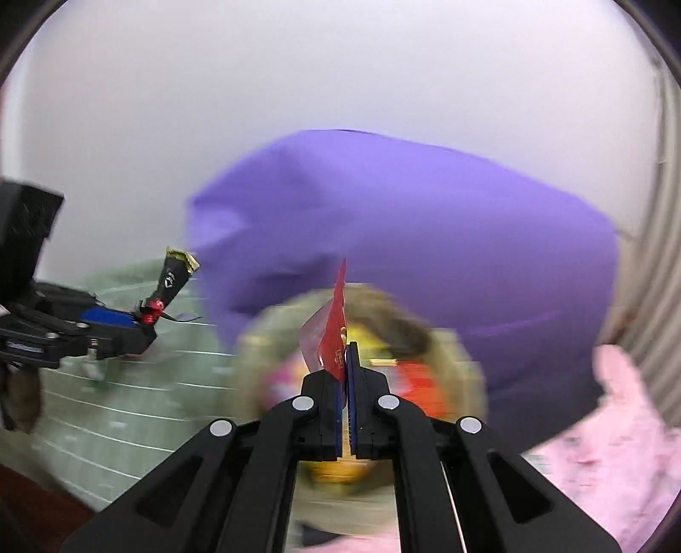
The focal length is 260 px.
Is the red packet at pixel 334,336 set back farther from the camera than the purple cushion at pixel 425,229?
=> no
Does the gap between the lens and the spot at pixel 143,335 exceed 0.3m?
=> no
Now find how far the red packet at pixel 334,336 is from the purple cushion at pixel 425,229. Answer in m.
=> 0.256
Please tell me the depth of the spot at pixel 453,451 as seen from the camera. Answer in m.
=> 0.060
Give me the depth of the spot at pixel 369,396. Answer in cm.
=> 8.5
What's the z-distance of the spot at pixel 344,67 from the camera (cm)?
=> 28.1
